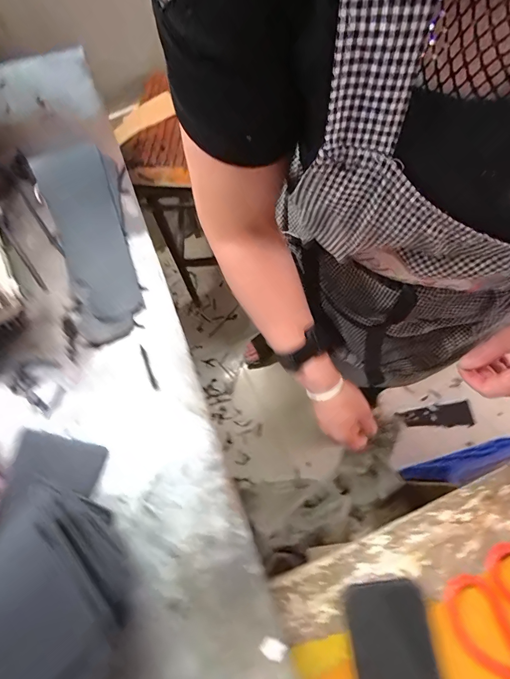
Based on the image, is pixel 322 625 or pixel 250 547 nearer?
pixel 250 547

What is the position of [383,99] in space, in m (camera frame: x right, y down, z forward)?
(0.061, -0.114, 0.168)

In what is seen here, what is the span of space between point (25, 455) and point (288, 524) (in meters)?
0.609

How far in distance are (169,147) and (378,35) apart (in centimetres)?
67.9

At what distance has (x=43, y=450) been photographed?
0.349 metres

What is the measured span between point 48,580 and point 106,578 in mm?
43

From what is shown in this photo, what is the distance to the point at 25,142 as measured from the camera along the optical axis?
502 millimetres

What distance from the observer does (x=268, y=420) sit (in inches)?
43.77

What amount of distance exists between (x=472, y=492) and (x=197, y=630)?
12.60 inches

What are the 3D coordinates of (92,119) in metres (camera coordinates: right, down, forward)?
(-0.236, -0.319, 0.512)

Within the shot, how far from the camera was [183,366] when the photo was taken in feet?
1.262

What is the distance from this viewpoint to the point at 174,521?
0.325m

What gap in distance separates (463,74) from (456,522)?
0.396m

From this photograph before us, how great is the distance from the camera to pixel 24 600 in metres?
0.264

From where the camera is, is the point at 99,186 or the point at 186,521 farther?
the point at 99,186

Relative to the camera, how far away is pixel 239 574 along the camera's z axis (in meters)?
0.306

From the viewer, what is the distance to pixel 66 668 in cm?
23.2

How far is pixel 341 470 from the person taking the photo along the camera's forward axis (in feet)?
3.396

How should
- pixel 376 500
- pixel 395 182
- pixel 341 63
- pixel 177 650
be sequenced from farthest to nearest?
pixel 376 500 → pixel 177 650 → pixel 395 182 → pixel 341 63

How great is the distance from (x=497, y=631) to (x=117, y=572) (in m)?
0.353

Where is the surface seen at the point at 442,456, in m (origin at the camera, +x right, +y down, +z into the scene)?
(0.558, 0.347, 1.052)

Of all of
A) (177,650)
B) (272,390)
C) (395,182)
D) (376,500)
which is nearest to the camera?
(395,182)

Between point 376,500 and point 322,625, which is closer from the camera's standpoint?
point 322,625
